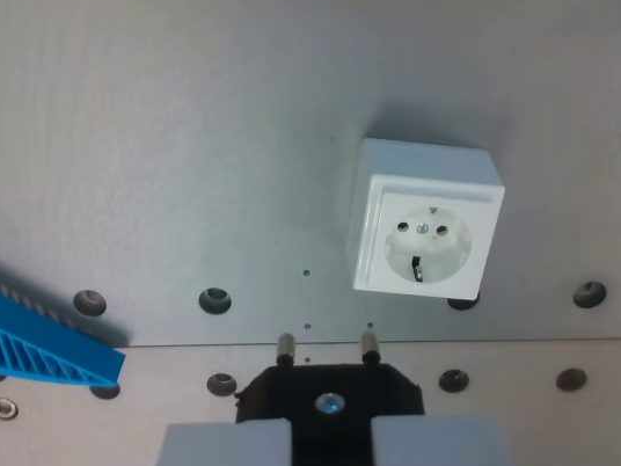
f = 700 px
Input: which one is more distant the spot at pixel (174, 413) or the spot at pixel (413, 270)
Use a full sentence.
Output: Of the spot at pixel (174, 413) and the spot at pixel (413, 270), the more remote from the camera is the spot at pixel (174, 413).
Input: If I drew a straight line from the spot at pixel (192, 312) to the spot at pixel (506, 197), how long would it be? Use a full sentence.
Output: The real-world distance between the spot at pixel (192, 312) and the spot at pixel (506, 197) is approximately 18.3 cm.
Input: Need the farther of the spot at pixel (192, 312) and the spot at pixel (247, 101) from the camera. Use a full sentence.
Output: Checking the spot at pixel (192, 312) against the spot at pixel (247, 101), the farther from the camera turns out to be the spot at pixel (192, 312).
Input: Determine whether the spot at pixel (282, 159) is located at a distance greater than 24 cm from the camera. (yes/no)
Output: Yes
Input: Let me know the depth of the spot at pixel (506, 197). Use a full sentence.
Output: The spot at pixel (506, 197) has a depth from the camera of 36.9 cm.
